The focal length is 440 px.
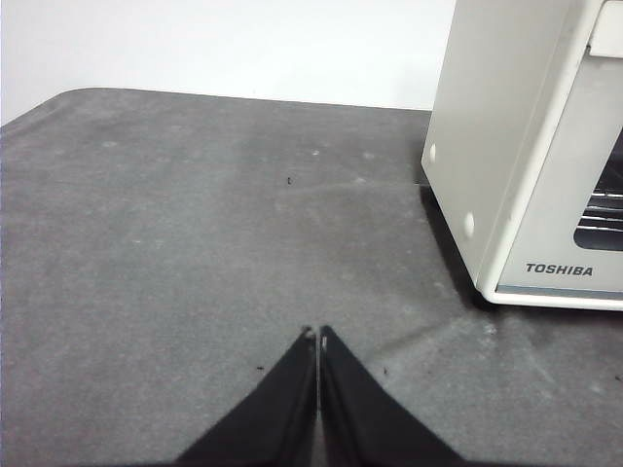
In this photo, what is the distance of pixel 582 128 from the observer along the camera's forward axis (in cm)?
21.6

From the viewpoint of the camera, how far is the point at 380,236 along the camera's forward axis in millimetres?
381

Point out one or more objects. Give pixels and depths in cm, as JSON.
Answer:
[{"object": "oven", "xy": [516, 146], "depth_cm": 23.9}]

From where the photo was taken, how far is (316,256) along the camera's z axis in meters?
0.35

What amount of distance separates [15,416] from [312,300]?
177mm

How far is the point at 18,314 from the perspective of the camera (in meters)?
0.28

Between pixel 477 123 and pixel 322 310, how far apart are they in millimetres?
164

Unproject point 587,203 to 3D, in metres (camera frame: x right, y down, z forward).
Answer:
(0.146, -0.016, 0.241)

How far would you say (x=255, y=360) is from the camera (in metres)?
0.26

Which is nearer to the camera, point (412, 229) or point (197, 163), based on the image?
point (412, 229)

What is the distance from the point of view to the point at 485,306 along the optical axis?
31.3 centimetres

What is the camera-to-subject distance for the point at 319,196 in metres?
0.44

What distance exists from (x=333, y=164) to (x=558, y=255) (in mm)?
285

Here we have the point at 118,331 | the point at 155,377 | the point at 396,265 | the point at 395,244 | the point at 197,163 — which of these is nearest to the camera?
the point at 155,377

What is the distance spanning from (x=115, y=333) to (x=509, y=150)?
10.03 inches

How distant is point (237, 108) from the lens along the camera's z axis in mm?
642

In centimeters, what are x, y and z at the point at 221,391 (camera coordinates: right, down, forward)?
(-5.3, 8.6, 24.1)

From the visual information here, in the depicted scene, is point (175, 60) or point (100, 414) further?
point (175, 60)
